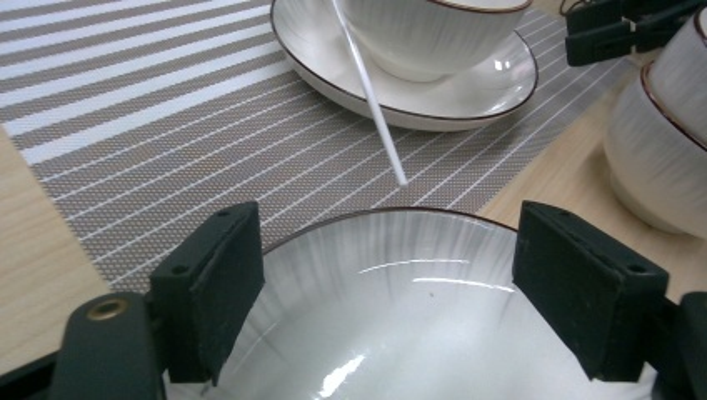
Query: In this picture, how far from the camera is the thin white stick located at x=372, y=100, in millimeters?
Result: approximately 179 mm
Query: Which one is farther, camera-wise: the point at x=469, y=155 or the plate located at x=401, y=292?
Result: the point at x=469, y=155
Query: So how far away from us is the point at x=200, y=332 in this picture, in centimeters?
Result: approximately 6.4 cm
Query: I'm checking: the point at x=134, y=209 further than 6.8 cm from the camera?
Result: yes
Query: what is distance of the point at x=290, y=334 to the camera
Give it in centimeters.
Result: approximately 12.5 cm
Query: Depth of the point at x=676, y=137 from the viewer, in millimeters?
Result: approximately 169 mm
